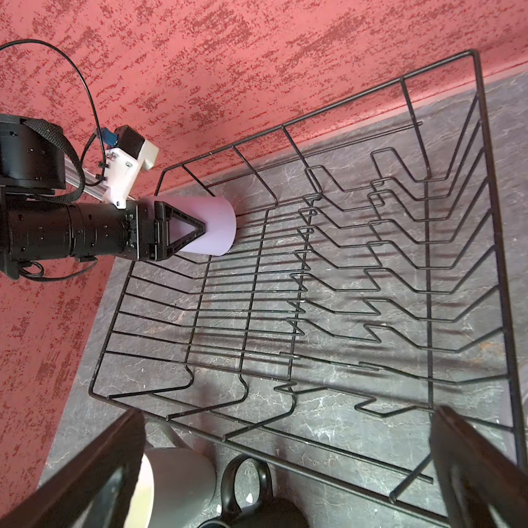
How much does the wrist need to advance for the fingertips to be even with the dish rack @ (x=295, y=347)?
approximately 0.228m
Looking at the gripper, is the dish rack @ (x=295, y=347) off to its left or its right?
right
